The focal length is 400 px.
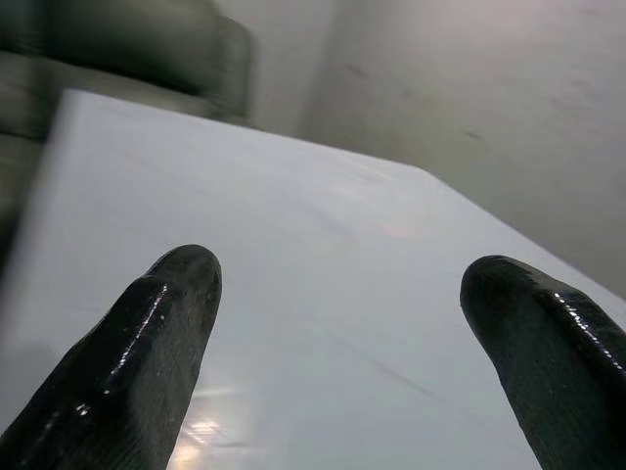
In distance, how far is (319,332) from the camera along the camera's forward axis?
11.57 inches

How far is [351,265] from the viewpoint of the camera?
40.9cm

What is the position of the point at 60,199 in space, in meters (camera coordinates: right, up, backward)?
(-0.218, 0.033, -0.333)

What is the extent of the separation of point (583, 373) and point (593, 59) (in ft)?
3.700

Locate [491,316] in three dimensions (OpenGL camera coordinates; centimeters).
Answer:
(4.0, -1.8, -9.1)

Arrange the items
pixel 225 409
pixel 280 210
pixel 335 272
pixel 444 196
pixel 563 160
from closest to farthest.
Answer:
pixel 225 409 → pixel 335 272 → pixel 280 210 → pixel 444 196 → pixel 563 160

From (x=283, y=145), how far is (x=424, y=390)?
24.28 inches

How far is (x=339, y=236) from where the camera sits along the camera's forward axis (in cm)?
46.7

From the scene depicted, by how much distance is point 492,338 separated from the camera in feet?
0.298

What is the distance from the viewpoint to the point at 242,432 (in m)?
0.200

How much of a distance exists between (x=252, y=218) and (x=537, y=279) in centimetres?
36.9

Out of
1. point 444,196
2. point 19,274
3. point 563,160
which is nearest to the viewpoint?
point 19,274

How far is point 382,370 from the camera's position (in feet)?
0.921

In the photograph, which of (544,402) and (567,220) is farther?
(567,220)

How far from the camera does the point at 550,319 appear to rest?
0.235ft

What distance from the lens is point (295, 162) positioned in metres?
0.747

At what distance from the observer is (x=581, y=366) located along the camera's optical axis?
64 mm

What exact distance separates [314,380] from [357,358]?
45 millimetres

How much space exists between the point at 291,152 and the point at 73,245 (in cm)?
54.3

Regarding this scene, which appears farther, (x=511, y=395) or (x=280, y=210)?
(x=280, y=210)

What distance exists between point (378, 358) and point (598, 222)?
85.3 centimetres

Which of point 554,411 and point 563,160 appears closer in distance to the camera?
point 554,411

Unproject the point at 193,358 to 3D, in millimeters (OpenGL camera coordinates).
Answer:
(-26, -26, -84)
